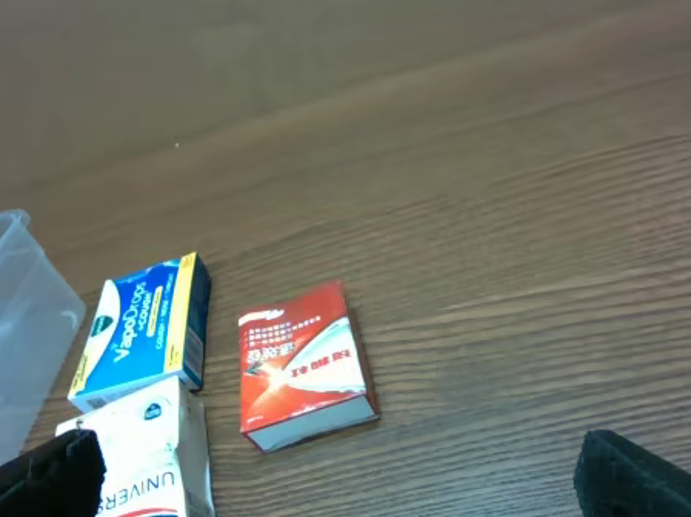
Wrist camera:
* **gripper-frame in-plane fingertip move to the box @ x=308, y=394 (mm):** left: 14, down: 103
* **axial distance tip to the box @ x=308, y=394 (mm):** 151
